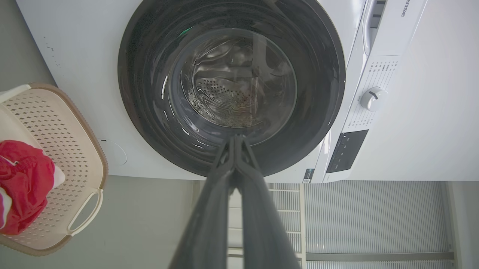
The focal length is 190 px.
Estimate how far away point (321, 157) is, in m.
0.54
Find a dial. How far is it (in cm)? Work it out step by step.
Position in the image: (375, 97)
Edge pixels: (367, 108), (381, 88)
Span in the image = √((381 − 367)² + (108 − 88)²) = 24 px
True span ≈ 5.6 cm
Depth = focal length × true span / span in the image = 190 × 5.6 / 24 = 44.3 cm
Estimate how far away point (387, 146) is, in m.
0.56
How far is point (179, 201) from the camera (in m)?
1.42
